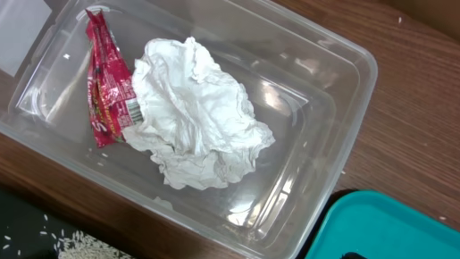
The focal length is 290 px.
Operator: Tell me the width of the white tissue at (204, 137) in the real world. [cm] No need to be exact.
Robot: Around 12 cm.
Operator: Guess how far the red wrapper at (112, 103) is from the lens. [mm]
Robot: Around 297 mm.
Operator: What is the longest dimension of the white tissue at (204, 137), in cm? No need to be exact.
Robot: Around 16 cm.
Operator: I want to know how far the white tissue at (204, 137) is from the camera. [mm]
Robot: Around 288 mm.
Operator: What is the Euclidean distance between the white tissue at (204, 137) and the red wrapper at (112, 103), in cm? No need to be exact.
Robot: Around 10 cm.
